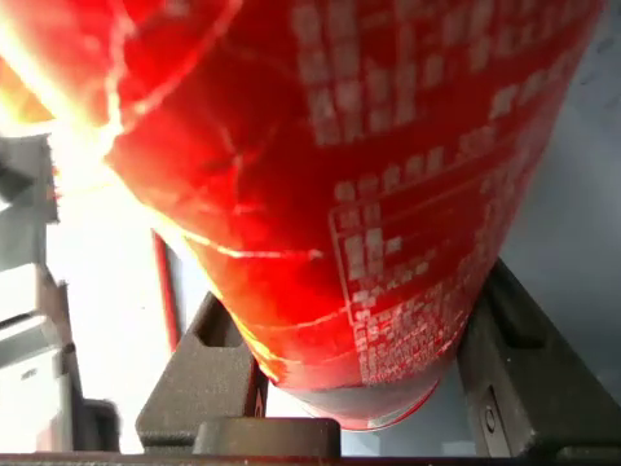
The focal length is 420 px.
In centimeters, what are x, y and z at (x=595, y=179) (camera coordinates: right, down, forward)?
(18.0, -3.4, 25.6)

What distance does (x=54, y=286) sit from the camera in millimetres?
389

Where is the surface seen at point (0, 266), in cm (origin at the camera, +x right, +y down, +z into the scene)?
(-27.1, 2.9, 38.0)

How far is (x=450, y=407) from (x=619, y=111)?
0.21 metres

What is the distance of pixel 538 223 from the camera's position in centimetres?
24.8

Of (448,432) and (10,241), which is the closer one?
(448,432)

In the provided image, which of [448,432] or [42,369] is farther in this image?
[42,369]

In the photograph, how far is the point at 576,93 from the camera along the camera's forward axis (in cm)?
28.2

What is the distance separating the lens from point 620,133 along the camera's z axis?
0.26 meters

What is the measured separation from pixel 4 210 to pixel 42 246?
62 millimetres

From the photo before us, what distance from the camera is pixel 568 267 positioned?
0.759 feet

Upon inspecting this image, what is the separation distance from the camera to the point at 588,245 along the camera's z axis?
237mm

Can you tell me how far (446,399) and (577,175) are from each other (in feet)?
0.55

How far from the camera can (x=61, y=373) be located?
338mm

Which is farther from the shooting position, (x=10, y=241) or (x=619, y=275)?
(x=10, y=241)

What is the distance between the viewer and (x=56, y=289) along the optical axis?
38.7cm

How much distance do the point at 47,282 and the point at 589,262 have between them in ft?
1.38
